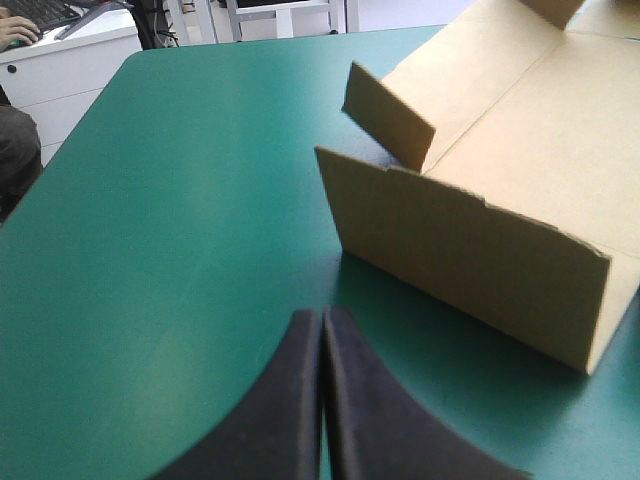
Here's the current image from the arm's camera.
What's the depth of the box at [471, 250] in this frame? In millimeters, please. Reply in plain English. The depth is 279 millimetres.
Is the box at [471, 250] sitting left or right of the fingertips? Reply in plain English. Right, as far as I can tell.
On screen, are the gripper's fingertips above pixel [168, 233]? No.
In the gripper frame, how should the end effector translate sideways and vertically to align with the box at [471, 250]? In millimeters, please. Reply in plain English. Move 87 millimetres right and 45 millimetres down.
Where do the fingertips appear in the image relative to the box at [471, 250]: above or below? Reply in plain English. The fingertips appear below the box at [471, 250] in the image.
